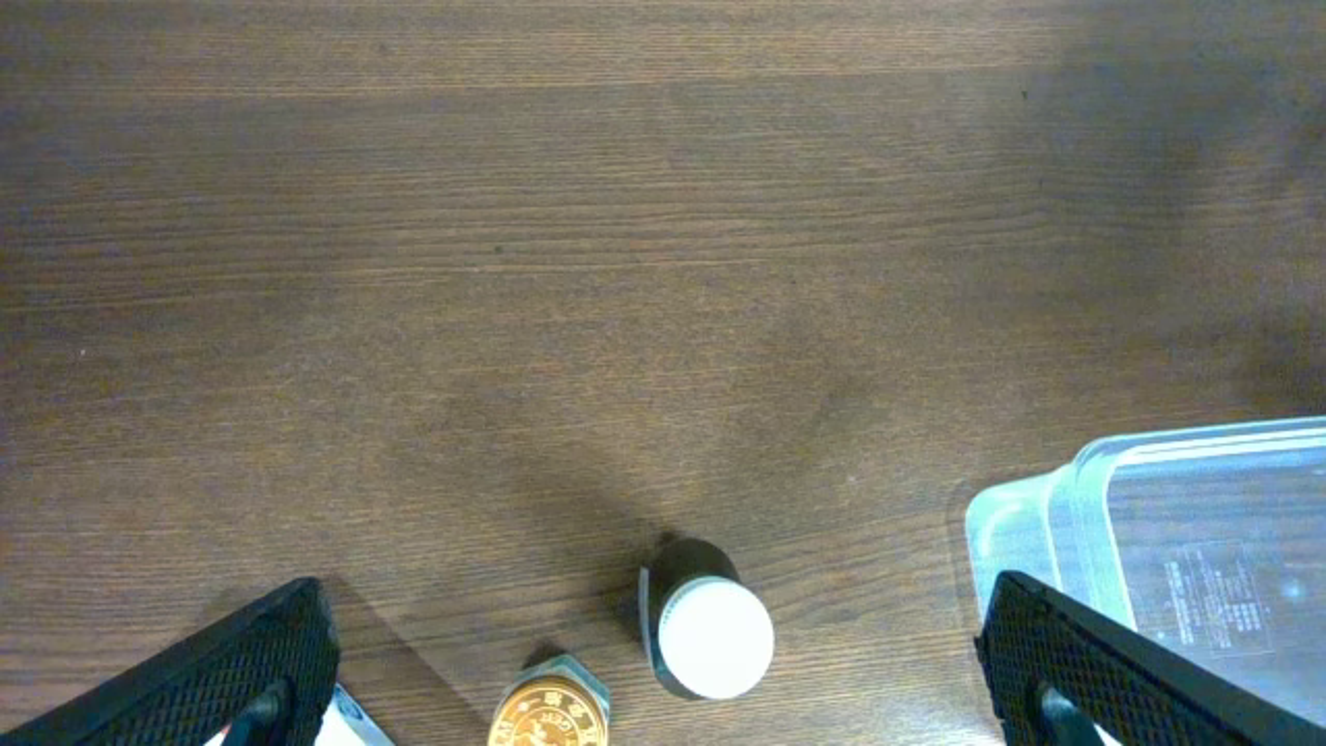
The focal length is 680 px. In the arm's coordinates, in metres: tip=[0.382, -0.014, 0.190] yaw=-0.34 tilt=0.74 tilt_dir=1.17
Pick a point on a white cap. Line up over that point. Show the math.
White cap: pixel (715, 624)
Going straight down, the gripper lands at: (633, 584)
Offset right in the image ~ 0.021 m
Offset up in the image ~ -0.008 m
Image right, in the arm's axes = (cos(yaw), sin(yaw)) = (cos(-0.34), sin(-0.34)) = (0.943, -0.333)
Image up, in the arm's axes = (-sin(yaw), cos(yaw)) = (0.333, 0.943)
Move = offset right * image right + offset up * image up = 0.021 * (0.943, -0.333) + (-0.008) * (0.333, 0.943) = (0.017, -0.015) m
New position = tip + move = (0.382, -0.014) + (0.017, -0.015) = (0.399, -0.029) m
Length of the move = sqrt(0.017**2 + (-0.015)**2) = 0.023 m
Lined up before the move (within 0.02 m)? 0.023 >= 0.02, so no
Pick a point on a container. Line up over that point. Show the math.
Container: pixel (1171, 529)
Going straight down, the gripper lands at: (633, 584)
Offset right in the image ~ 0.249 m
Offset up in the image ~ 0.027 m
Image right, in the arm's axes = (cos(yaw), sin(yaw)) = (cos(-0.34), sin(-0.34)) = (0.943, -0.333)
Image up, in the arm's axes = (-sin(yaw), cos(yaw)) = (0.333, 0.943)
Move = offset right * image right + offset up * image up = 0.249 * (0.943, -0.333) + 0.027 * (0.333, 0.943) = (0.244, -0.057) m
New position = tip + move = (0.382, -0.014) + (0.244, -0.057) = (0.626, -0.071) m
Length of the move = sqrt(0.244**2 + (-0.057)**2) = 0.251 m
Lined up before the move (within 0.02 m)? 0.251 >= 0.02, so no
